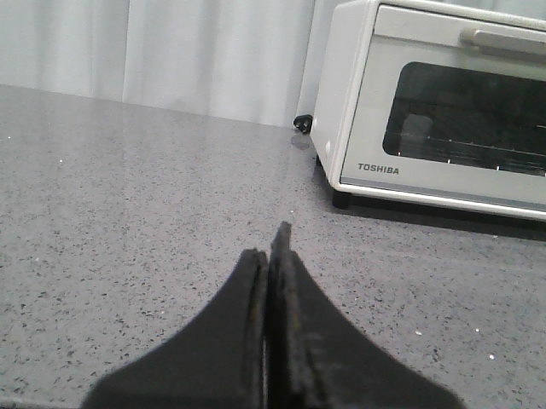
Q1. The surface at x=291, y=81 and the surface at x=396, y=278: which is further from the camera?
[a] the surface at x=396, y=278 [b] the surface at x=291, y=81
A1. b

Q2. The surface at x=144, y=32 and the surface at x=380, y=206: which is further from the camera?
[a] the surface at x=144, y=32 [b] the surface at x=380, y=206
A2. a

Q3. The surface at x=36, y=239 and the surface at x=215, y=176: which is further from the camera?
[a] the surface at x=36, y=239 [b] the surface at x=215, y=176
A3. b

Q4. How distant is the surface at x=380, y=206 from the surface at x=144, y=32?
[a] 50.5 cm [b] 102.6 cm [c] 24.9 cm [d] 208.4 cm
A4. a

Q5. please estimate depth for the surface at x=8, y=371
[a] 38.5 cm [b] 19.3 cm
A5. b

